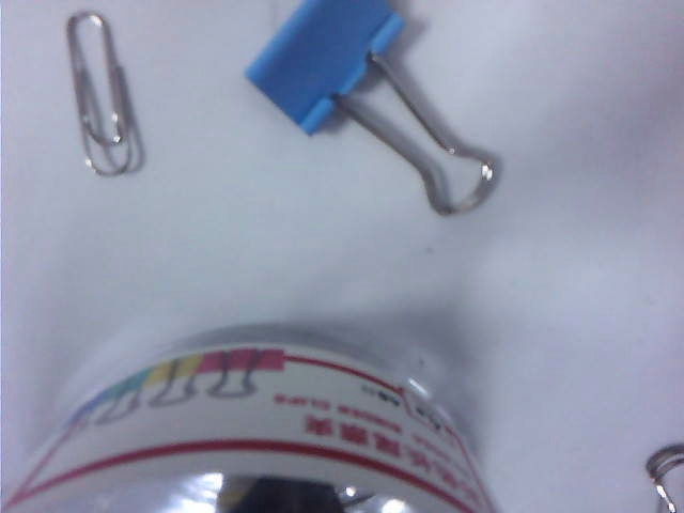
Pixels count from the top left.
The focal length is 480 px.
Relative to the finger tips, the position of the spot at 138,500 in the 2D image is lower.
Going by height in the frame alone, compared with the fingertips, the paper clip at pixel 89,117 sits higher.
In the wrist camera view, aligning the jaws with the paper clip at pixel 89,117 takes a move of 1.5 inches left and 2.2 inches up.
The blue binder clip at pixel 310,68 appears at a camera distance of 3.2 inches.
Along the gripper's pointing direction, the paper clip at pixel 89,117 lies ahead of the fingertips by 1.0 inches.
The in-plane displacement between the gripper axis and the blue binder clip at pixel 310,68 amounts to 0.1 inches right and 2.6 inches up.
